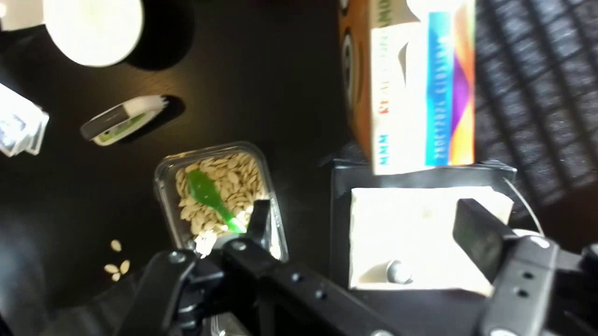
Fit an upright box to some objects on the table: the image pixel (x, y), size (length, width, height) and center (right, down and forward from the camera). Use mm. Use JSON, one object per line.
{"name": "white correction tape dispenser", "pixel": [119, 122], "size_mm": [103, 31, 61], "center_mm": [-213, -62, 437]}

